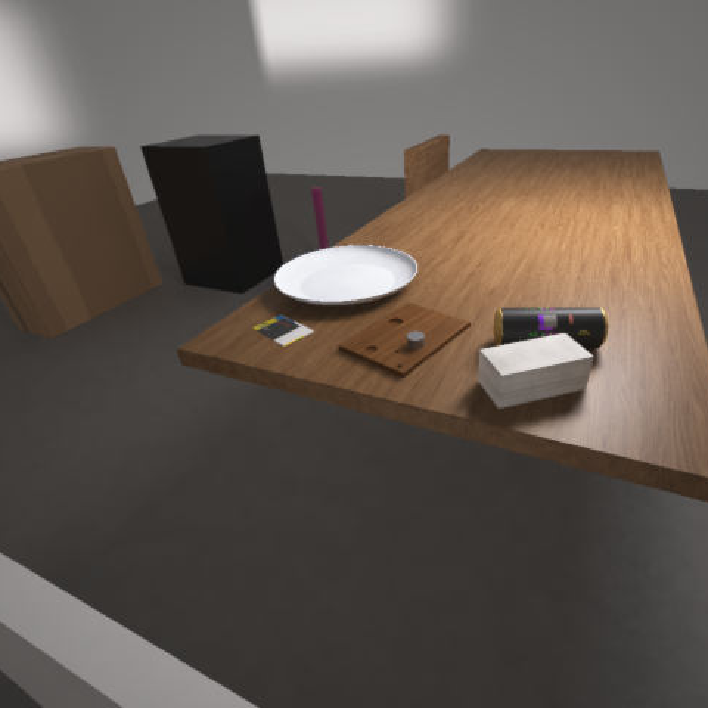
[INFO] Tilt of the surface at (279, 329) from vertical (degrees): 90°
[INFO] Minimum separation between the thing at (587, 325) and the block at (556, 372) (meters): 0.018 m
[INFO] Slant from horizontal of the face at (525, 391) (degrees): 90°
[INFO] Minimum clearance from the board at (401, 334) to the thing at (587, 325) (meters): 0.043 m
